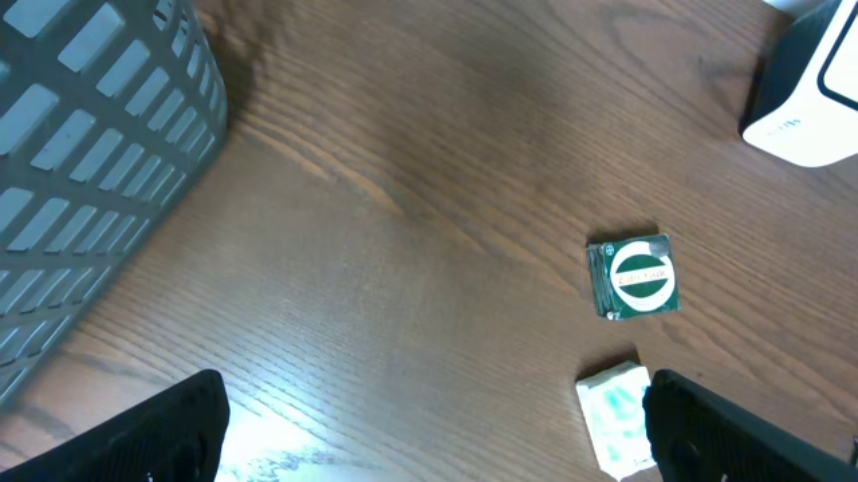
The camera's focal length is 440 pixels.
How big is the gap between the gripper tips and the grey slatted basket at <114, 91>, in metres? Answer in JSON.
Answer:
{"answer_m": 0.176}
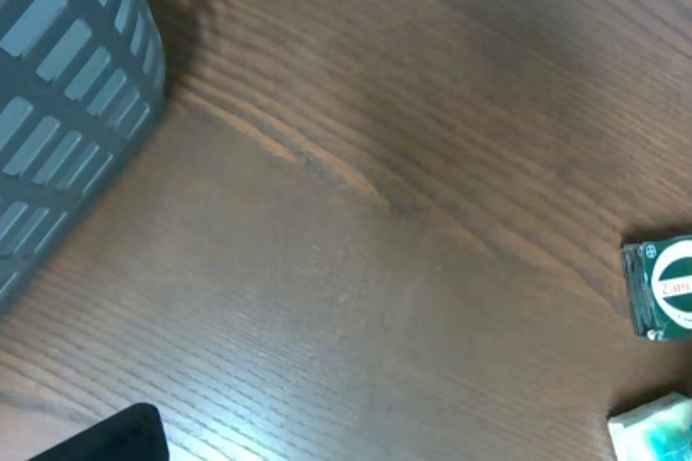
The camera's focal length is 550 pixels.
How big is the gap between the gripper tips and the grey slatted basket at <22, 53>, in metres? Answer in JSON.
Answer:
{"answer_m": 0.177}
